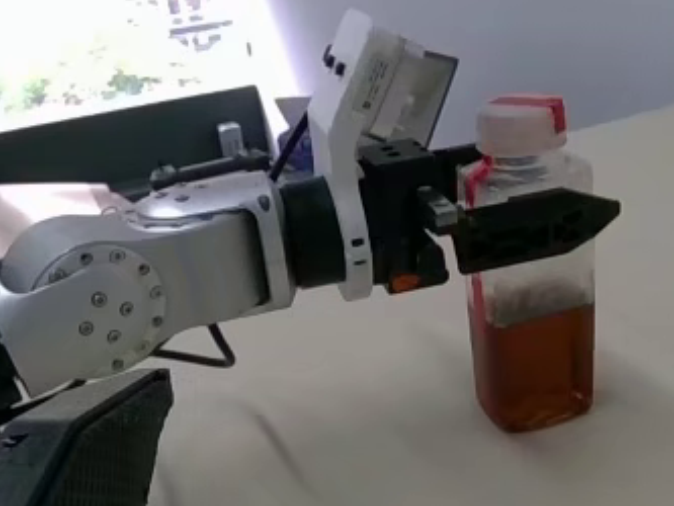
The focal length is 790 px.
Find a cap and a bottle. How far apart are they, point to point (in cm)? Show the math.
Cap: pixel (515, 124), depth ≈ 34.1 cm
Bottle: pixel (527, 308), depth ≈ 37.1 cm
Gap in the image plane ≈ 8.0 cm
Depth gap = 37.1 - 34.1 = 3.0 cm
Distance = √(gap in the image plane² + depth gap²) = √(8.0² + 3.0²) = 8.5 cm
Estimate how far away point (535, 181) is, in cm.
34.5
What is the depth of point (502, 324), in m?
0.373
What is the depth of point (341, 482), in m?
0.375
